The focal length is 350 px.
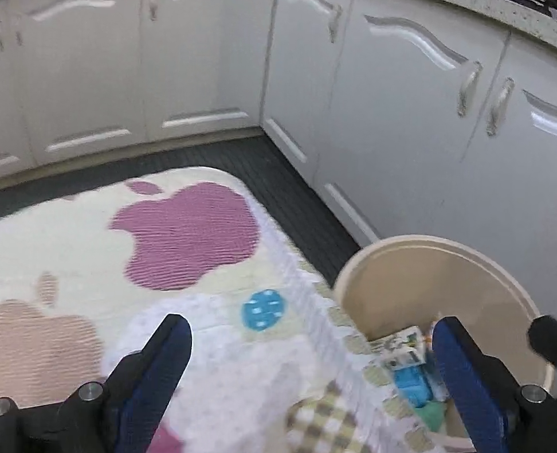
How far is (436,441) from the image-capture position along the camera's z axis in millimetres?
179

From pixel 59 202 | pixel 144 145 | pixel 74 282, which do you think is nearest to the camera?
pixel 74 282

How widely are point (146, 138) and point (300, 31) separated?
67.8 cm

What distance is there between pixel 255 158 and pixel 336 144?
0.442 m

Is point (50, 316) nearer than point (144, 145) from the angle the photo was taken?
Yes

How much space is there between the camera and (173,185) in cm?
33.2

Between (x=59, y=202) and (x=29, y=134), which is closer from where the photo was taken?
(x=59, y=202)

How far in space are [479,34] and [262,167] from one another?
91.8cm

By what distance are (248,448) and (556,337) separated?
0.170 metres

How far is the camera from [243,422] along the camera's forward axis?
0.592 feet

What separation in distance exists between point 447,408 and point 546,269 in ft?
0.920

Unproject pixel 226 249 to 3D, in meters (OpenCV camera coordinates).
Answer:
(-0.042, 0.018, 0.281)

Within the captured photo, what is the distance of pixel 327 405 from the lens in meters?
0.191

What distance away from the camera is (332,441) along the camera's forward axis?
0.174m

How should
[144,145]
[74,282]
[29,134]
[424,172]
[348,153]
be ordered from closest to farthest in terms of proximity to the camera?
[74,282]
[424,172]
[348,153]
[29,134]
[144,145]

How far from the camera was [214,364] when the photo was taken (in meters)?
0.207

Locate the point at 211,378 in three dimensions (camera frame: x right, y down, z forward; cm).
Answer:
(-4.3, 9.2, 20.0)

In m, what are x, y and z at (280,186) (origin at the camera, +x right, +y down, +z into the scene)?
(0.006, -0.138, 1.208)

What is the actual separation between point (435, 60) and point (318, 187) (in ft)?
1.925

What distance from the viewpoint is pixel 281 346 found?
22.0 centimetres

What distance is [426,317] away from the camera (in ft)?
1.591

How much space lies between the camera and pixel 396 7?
61.7 cm

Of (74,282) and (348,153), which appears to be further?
(348,153)
